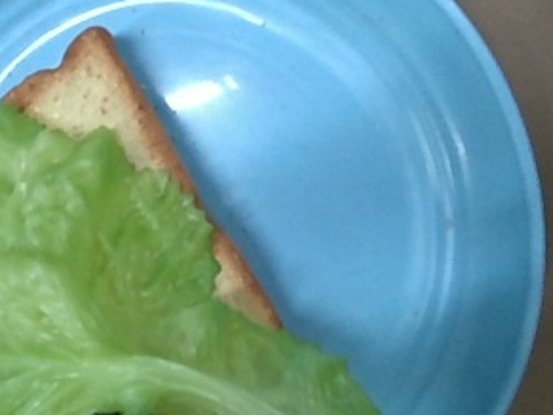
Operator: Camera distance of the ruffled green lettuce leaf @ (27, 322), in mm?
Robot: Roughly 156 mm from the viewpoint.
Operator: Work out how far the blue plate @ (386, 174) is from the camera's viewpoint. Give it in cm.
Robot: The camera is 20.7 cm from the blue plate @ (386, 174).
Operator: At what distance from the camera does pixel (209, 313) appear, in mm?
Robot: Approximately 171 mm.
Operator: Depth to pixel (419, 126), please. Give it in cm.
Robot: Close to 20.0 cm.
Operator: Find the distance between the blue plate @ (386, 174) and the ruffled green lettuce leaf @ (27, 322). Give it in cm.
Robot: Close to 10.4 cm.
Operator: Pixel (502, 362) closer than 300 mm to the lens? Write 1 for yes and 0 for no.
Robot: 1
